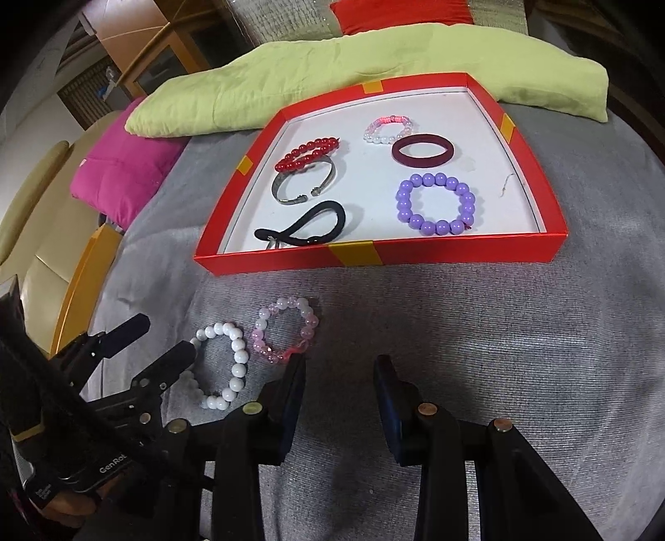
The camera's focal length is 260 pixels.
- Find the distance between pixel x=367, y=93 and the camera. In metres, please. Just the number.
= 0.254
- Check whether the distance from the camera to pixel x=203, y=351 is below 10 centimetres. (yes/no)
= no
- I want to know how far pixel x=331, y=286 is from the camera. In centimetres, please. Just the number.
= 16.0
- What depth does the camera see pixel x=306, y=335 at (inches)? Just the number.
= 5.7
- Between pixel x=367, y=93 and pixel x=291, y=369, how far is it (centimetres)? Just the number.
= 33.2
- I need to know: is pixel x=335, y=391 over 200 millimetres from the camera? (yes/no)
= no
